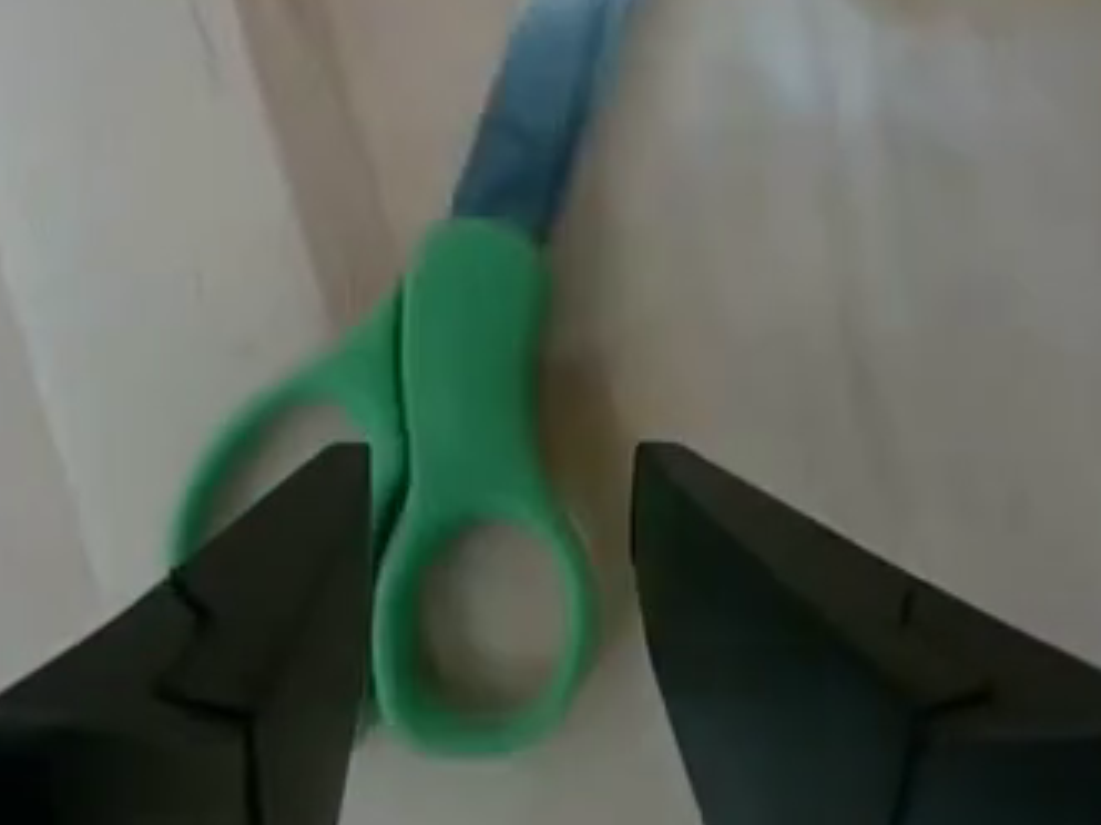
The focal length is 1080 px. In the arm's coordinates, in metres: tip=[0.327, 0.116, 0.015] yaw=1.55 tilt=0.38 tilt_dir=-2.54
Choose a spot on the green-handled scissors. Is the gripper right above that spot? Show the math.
Green-handled scissors: pixel (467, 404)
Going straight down, the gripper lands at: (534, 444)
Offset right in the picture ≈ -0.008 m
Offset up in the picture ≈ 0.006 m
Picture right, in the arm's axes = (cos(yaw), sin(yaw)) = (cos(1.55), sin(1.55)) = (0.021, 1.000)
Picture up, in the arm's axes = (-sin(yaw), cos(yaw)) = (-1.000, 0.021)
Move = offset right × picture right + offset up × picture up = -0.008 × (0.021, 1.000) + 0.006 × (-1.000, 0.021) = (-0.006, -0.008) m
Goal = tip + move = (0.327, 0.116) + (-0.006, -0.008) = (0.321, 0.108) m
Length of the move = √((-0.006)² + (-0.008)²) = 0.010 m
Lined up (within 0.02 m)? 0.010 < 0.02, so yes
